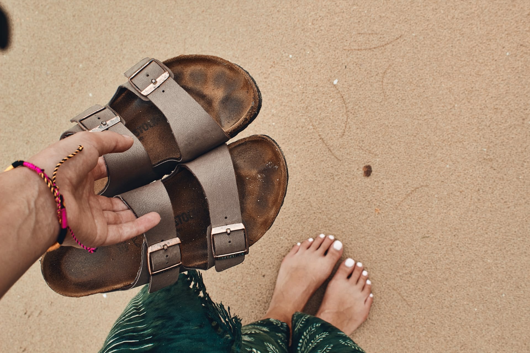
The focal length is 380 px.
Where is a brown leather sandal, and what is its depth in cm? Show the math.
Position in the image: (187, 222)
Endpoints: (58, 291), (286, 166)
Apparent span = √((286 - 58)² + (291 - 166)²) = 260 px
Actual span ≈ 24.4 cm
Depth = focal length · actual span / apparent span = 380 · 24.4 / 260 = 35.7 cm
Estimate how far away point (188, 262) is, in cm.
36.9
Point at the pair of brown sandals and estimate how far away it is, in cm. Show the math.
Position in the image: (179, 176)
Endpoints: (119, 290), (238, 65)
Apparent span = √((238 - 119)² + (290 - 65)²) = 255 px
Actual span ≈ 24.0 cm
Depth = focal length · actual span / apparent span = 380 · 24.0 / 255 = 35.8 cm
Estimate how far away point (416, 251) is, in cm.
44.2
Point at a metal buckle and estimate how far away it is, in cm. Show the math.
Position in the image: (102, 123)
Endpoints: (73, 122), (120, 117)
Apparent span = √((120 - 73)² + (122 - 117)²) = 47 px
Actual span ≈ 4.4 cm
Depth = focal length · actual span / apparent span = 380 · 4.4 / 47 = 35.6 cm
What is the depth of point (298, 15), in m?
0.458
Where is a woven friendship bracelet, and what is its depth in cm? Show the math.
Position in the image: (57, 198)
Endpoints: (34, 164), (89, 252)
Apparent span = √((89 - 34)² + (252 - 164)²) = 104 px
Actual span ≈ 6.5 cm
Depth = focal length · actual span / apparent span = 380 · 6.5 / 104 = 23.8 cm
